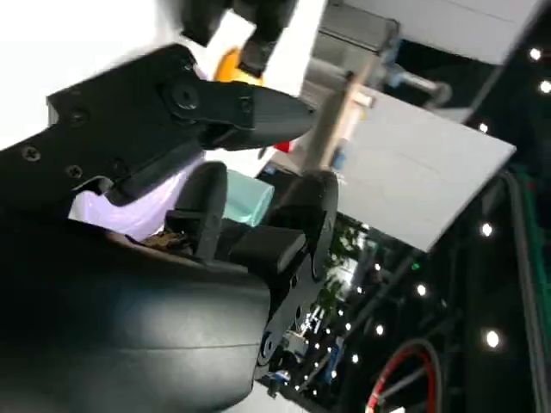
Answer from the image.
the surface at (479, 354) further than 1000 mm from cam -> yes
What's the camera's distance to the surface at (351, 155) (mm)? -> 2395 mm
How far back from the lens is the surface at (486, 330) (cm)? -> 316.7 cm
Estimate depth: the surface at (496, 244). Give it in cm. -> 349.8 cm
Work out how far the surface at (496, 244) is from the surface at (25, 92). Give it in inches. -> 162.7 in
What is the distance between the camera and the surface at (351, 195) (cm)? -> 261.6 cm
